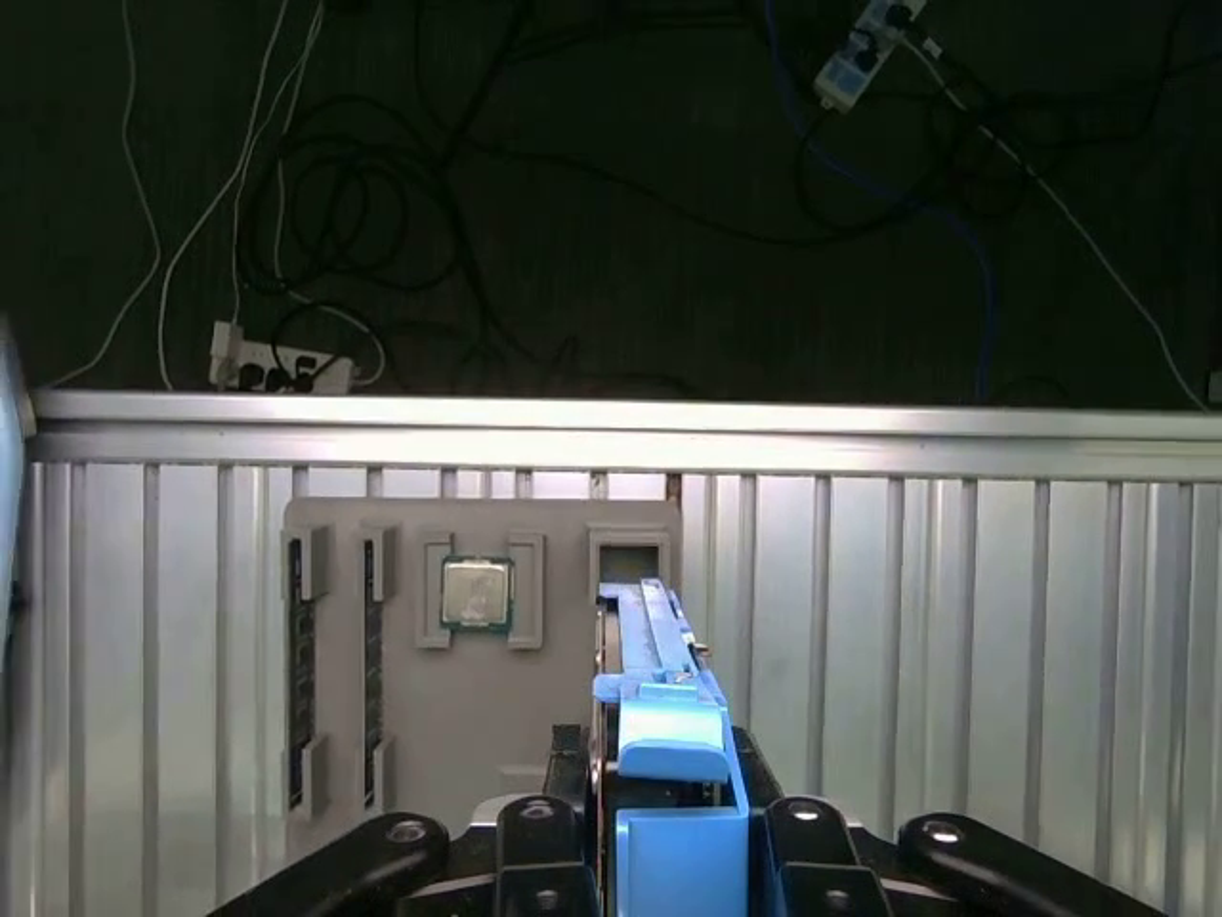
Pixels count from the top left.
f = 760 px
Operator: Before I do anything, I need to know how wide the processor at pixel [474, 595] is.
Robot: Around 3.6 cm.
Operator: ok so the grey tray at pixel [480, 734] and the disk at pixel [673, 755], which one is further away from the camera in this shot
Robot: The grey tray.
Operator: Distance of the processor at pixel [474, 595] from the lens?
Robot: Around 38.0 cm.
